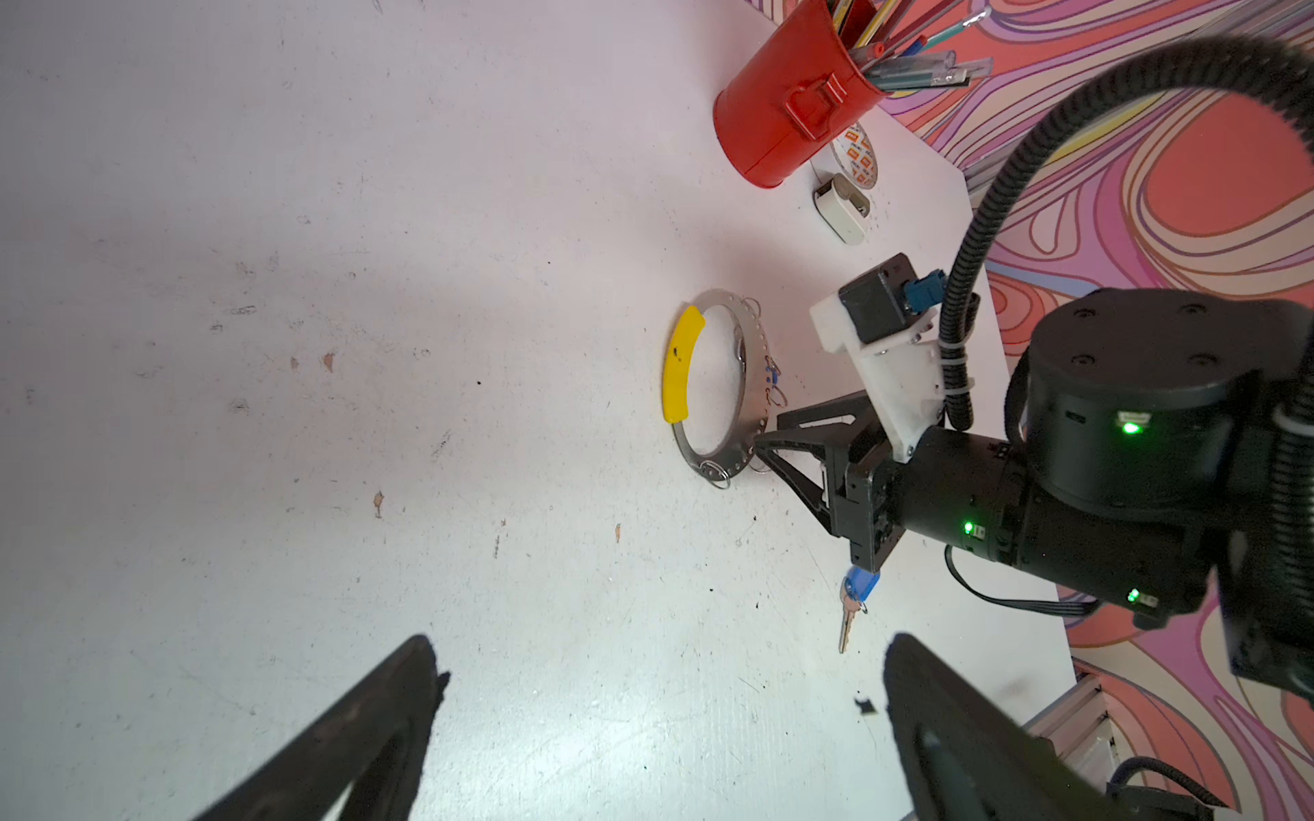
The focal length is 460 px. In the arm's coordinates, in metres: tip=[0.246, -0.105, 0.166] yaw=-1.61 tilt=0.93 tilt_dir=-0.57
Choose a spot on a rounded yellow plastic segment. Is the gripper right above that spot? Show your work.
Rounded yellow plastic segment: pixel (690, 323)
Where the gripper would land: (469, 605)
Gap right in the image: about 0.132 m
Gap up in the image: about 0.168 m
Image right, in the arm's axes = (cos(yaw), sin(yaw)) = (cos(-1.61), sin(-1.61)) = (-0.039, -0.999)
Image up, in the arm's axes = (-sin(yaw), cos(yaw)) = (0.999, -0.039)
Move = gap right * image right + gap up * image up = 0.132 * (-0.039, -0.999) + 0.168 * (0.999, -0.039) = (0.163, -0.138) m
New position = tip + move = (0.246, -0.105) + (0.163, -0.138) = (0.409, -0.243) m
Length of the move = sqrt(0.163^2 + (-0.138)^2) = 0.214 m
Lined up (within 0.02 m)? 0.214 >= 0.02, so no
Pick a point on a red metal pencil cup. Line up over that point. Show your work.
Red metal pencil cup: pixel (801, 92)
Where the gripper would land: (469, 605)
Gap right in the image: about 0.178 m
Gap up in the image: about 0.325 m
Image right, in the arm's axes = (cos(yaw), sin(yaw)) = (cos(-1.61), sin(-1.61)) = (-0.039, -0.999)
Image up, in the arm's axes = (-sin(yaw), cos(yaw)) = (0.999, -0.039)
Move = gap right * image right + gap up * image up = 0.178 * (-0.039, -0.999) + 0.325 * (0.999, -0.039) = (0.318, -0.190) m
New position = tip + move = (0.246, -0.105) + (0.318, -0.190) = (0.564, -0.295) m
Length of the move = sqrt(0.318^2 + (-0.190)^2) = 0.370 m
Lined up before moving (within 0.02 m)? 0.370 >= 0.02, so no
